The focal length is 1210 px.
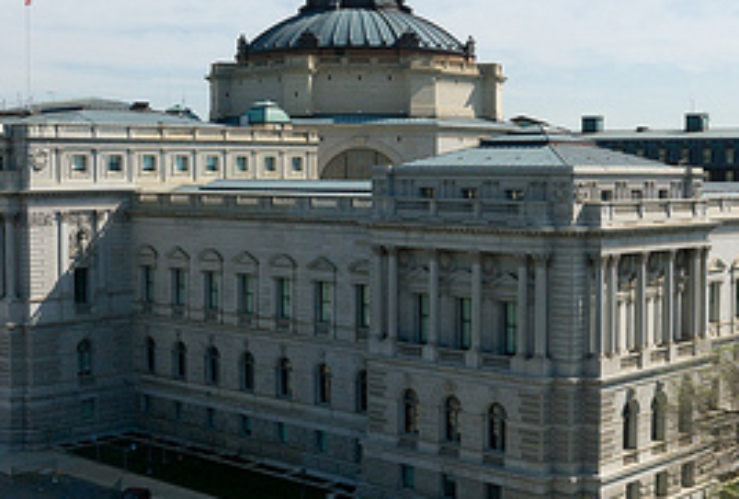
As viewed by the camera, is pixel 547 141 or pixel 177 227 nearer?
pixel 547 141

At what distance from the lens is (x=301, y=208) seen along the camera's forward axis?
65562 mm

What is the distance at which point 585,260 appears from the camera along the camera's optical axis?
5192 cm

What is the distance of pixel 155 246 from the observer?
241 ft

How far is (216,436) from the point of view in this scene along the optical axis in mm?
69360

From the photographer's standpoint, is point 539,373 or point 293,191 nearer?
point 539,373

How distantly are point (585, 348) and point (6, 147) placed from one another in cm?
3693

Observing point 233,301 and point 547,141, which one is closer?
point 547,141

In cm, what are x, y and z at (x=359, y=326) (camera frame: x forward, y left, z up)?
(6312, 54, -405)

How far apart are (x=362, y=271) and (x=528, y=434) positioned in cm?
1441

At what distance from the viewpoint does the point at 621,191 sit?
54395 millimetres

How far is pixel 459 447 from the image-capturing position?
54.8 m

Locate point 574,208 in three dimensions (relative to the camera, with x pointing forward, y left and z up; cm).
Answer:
(5173, -858, 170)

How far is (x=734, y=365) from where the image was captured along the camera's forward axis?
131 ft

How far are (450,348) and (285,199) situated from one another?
1571 centimetres

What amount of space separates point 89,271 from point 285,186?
13037 mm

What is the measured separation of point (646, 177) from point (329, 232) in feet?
55.6

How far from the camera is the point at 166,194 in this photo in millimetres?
75276

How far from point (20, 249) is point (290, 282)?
53.2 ft

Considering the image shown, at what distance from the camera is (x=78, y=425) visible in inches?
2804

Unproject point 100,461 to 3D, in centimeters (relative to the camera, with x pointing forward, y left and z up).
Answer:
(6660, 1513, -1194)
